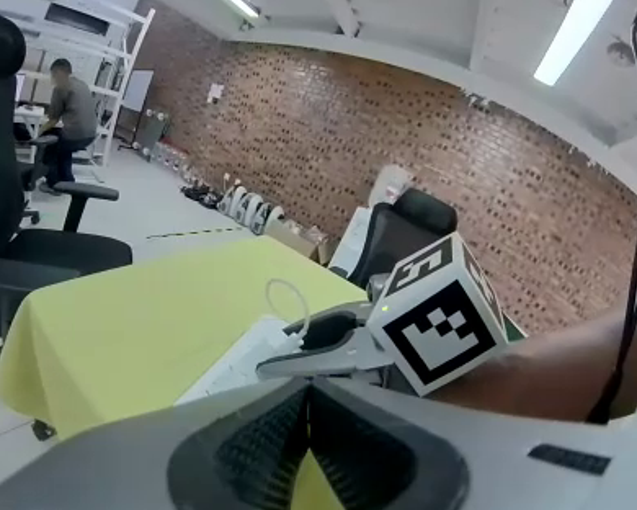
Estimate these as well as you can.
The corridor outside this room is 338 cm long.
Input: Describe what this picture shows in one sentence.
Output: A wide-angle view from a gripper shows a table with a yellow cloth, another gripper device with a black-and-white marker cube beside an arm, office chairs, and a brick wall in a workshop-like room.
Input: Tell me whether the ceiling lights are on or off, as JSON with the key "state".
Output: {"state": "on"}
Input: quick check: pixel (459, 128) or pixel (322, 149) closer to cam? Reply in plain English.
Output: Pixel (459, 128) is the nearer one.
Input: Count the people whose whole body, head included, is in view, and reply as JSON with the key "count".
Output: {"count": 1}
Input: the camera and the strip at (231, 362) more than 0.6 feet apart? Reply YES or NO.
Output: YES
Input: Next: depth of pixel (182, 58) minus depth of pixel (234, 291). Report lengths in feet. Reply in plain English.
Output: It's 10.1 feet deeper.
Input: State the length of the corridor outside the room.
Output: 338 cm
